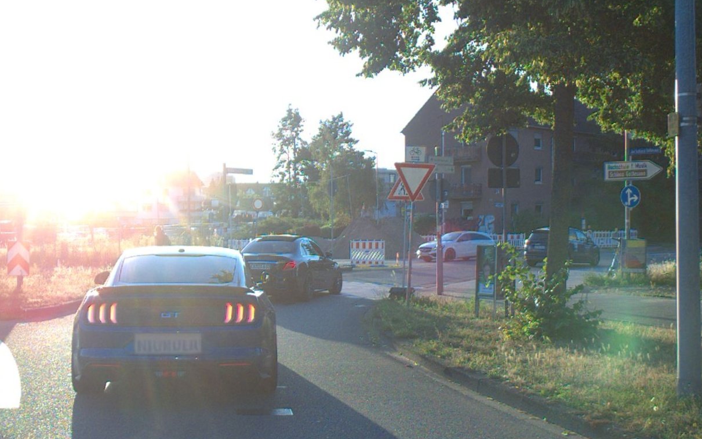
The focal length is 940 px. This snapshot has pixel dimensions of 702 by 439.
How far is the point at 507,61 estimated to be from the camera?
9.82m

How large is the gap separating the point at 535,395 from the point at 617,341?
4.44 m

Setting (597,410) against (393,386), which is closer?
(597,410)

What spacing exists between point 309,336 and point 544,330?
140 inches

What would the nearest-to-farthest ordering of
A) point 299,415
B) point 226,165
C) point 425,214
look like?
point 299,415 < point 226,165 < point 425,214

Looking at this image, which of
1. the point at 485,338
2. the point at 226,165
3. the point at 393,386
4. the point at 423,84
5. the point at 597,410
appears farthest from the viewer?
the point at 226,165

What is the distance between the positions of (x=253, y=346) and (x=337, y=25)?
7200 mm

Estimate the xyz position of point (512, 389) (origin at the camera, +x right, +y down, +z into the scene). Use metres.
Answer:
(1.50, 1.51, 8.71)

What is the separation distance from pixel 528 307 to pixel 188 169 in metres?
20.9

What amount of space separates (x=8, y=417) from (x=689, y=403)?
18.3 feet

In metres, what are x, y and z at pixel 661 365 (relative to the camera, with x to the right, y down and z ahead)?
(3.35, 1.50, 10.11)

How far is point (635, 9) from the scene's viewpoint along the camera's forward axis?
405 inches

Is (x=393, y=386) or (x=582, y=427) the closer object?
(x=582, y=427)

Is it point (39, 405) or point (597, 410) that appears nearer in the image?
point (597, 410)

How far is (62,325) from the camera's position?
15.9 meters

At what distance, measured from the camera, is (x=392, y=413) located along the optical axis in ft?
26.4

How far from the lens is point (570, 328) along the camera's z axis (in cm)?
1294

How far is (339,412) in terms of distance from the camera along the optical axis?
827cm

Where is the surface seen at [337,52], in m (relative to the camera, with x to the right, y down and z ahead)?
(-0.21, -2.51, 14.76)

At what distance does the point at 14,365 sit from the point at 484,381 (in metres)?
5.51

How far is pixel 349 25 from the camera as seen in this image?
46.5ft

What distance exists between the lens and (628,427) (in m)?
7.05

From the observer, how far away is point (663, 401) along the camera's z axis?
695 cm
